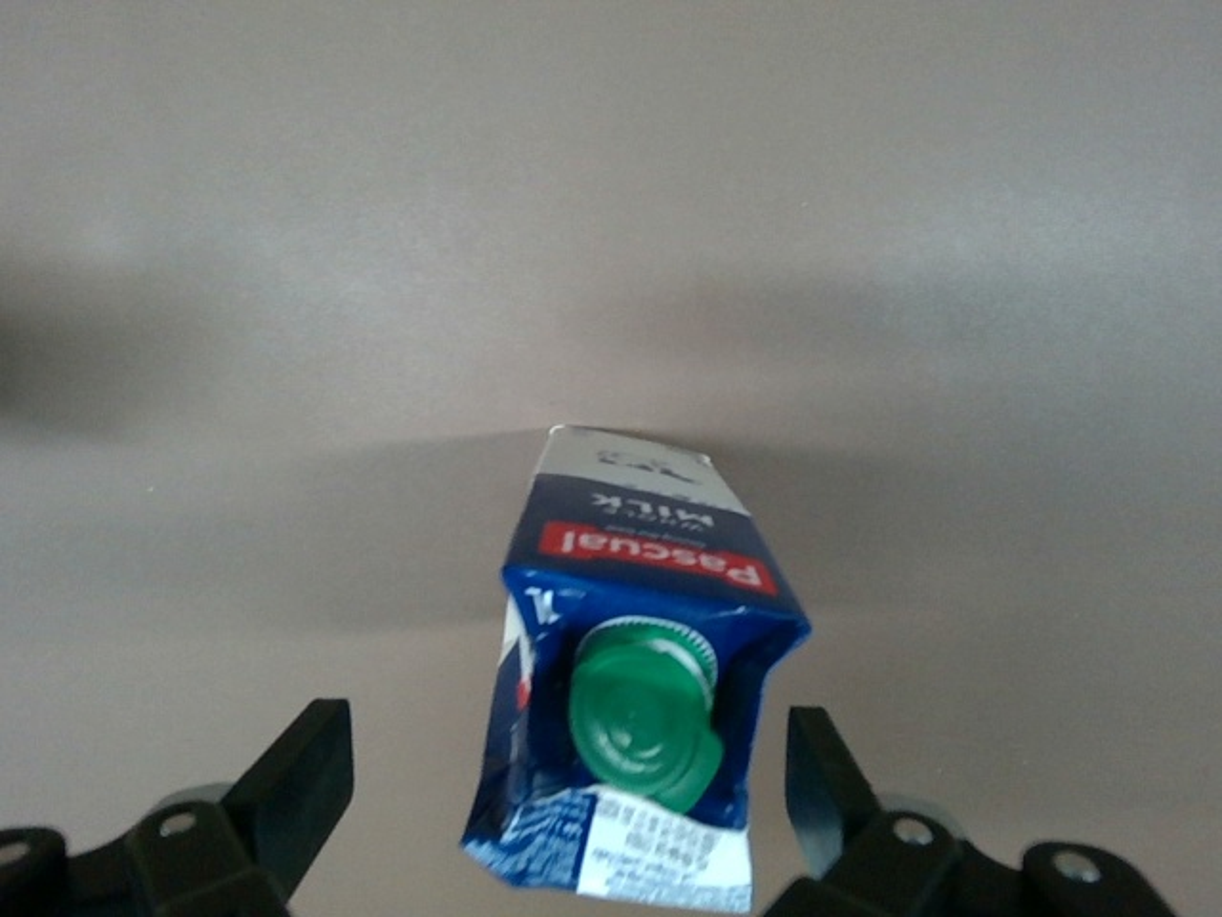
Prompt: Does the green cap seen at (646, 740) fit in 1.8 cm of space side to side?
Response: Nope.

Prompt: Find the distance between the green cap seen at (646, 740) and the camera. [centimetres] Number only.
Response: 15.1

